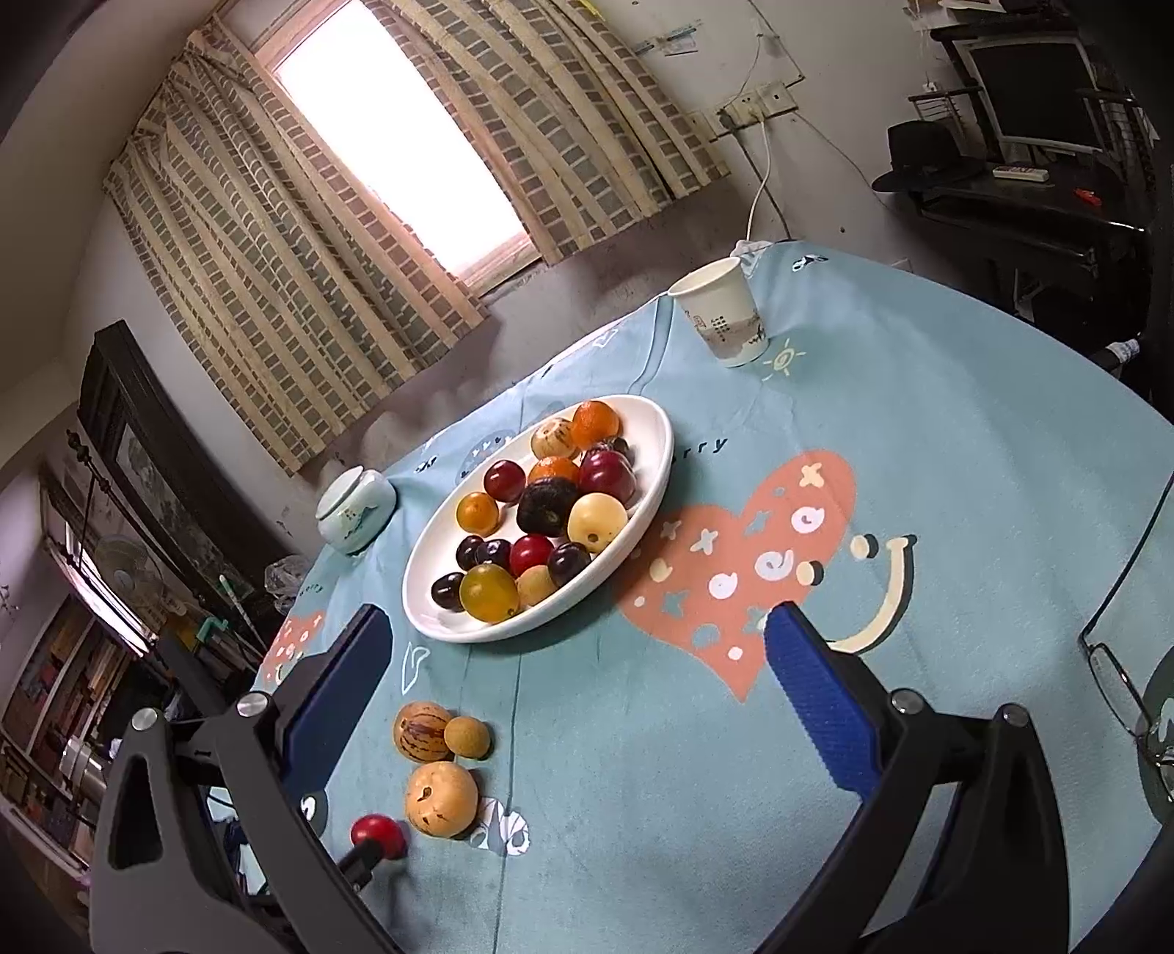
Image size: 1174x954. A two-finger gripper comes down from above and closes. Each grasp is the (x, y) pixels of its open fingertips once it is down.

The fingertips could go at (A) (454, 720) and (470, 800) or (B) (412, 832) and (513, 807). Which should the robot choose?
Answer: B

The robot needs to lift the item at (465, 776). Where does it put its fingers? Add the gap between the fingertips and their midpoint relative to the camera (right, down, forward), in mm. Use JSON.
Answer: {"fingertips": [[458, 761], [473, 852]], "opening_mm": 63, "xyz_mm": [-64, 177, 193]}

